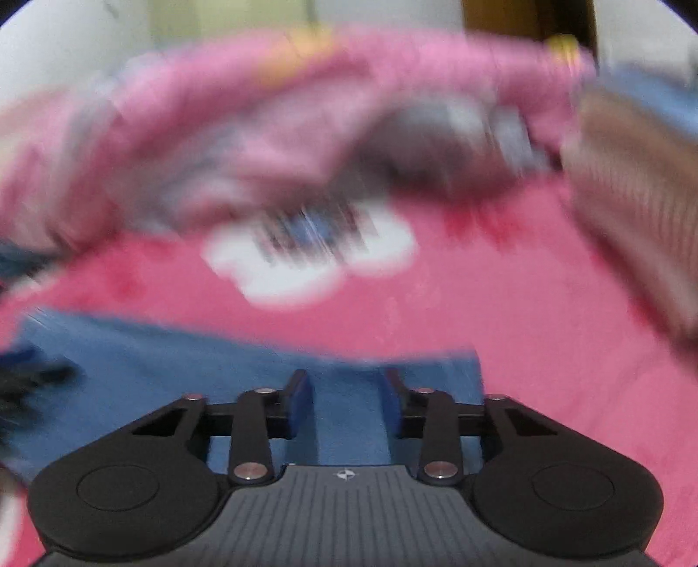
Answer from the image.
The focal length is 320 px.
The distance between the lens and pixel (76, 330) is 22.7 cm.
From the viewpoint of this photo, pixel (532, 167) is 44.3 cm away.
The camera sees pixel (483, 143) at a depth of 31.0 cm.
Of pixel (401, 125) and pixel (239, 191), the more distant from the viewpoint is pixel (239, 191).
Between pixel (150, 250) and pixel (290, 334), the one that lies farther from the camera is pixel (150, 250).
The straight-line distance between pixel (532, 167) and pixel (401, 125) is 27.4 cm.
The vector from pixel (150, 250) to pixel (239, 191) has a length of 16.4 cm.
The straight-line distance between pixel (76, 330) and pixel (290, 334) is 21.1 cm.
